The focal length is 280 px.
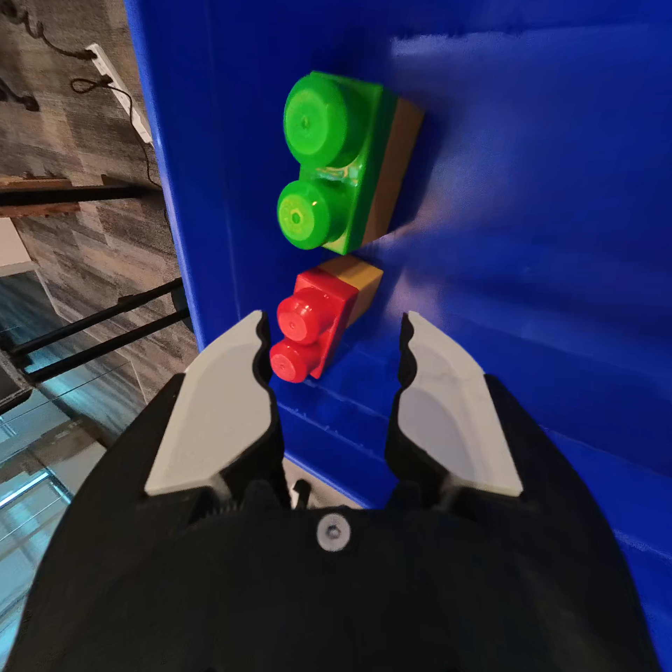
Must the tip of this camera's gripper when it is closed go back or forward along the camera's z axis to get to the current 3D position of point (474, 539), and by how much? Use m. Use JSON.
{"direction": "back", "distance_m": 0.095}

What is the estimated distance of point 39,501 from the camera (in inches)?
169.81

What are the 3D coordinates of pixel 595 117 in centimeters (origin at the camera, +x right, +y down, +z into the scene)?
(10.5, -8.9, 11.4)

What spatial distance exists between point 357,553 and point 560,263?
16.1 cm

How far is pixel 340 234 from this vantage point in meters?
0.128

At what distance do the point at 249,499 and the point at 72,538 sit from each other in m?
0.032

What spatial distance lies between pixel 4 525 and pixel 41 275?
3944mm

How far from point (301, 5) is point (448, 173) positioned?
0.311 ft

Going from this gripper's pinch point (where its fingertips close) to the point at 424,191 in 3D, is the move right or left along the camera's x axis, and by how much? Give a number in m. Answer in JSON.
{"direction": "right", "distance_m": 0.049}

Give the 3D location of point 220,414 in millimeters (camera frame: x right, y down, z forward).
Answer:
(-31, 21, 75)

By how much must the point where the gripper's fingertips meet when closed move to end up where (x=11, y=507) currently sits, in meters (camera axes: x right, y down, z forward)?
(-4.855, 2.570, 4.070)

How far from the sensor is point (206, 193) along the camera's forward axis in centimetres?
12.3

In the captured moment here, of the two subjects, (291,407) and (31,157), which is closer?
(291,407)

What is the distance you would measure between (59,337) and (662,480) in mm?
1014

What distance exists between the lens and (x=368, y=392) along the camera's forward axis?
0.194m

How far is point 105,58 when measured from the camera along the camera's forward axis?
907mm

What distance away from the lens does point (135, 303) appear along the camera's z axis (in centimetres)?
81.9

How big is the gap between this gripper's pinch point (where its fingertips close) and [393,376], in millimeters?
89

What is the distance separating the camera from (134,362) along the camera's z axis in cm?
262.6

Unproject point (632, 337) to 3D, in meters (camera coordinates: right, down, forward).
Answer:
(0.147, 0.001, 0.140)

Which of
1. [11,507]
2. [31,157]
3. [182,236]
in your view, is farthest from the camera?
[11,507]

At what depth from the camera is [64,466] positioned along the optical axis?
15.056ft

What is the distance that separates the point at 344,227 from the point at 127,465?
0.111 metres

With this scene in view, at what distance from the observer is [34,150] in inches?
71.78

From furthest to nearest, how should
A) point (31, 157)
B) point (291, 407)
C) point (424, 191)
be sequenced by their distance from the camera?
point (31, 157) > point (291, 407) > point (424, 191)

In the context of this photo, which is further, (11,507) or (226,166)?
(11,507)

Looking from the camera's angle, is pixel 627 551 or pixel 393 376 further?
pixel 393 376
